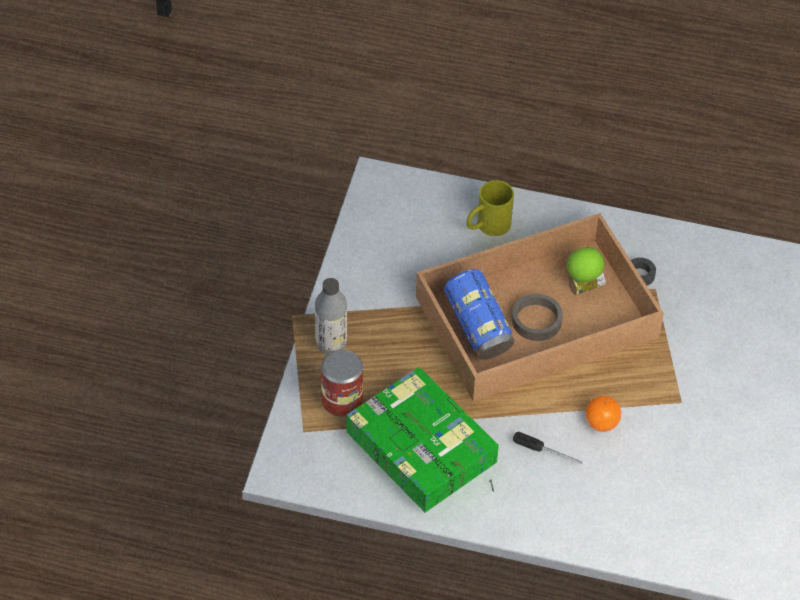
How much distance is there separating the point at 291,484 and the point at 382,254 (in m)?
0.546

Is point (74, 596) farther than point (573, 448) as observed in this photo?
Yes

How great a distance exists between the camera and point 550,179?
519.4 centimetres

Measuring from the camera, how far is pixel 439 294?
3.969m

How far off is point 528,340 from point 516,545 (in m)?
0.441

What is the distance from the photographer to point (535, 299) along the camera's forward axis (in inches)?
155.28

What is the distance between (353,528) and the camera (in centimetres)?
456.7

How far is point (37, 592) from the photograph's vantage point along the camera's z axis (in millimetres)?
4455

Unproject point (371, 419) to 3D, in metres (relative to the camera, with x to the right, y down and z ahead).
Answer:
(-0.050, 0.211, 3.724)

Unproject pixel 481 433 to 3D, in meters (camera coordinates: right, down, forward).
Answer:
(0.143, 0.235, 3.710)

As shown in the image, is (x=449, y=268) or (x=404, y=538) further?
(x=404, y=538)

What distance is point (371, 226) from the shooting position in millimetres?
4073

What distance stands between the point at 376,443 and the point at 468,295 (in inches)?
13.18

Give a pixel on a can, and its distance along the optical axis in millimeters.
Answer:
(341, 382), 3711 millimeters

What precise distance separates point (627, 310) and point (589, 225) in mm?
183

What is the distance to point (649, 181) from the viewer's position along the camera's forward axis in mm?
5197

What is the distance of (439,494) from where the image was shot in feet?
12.022
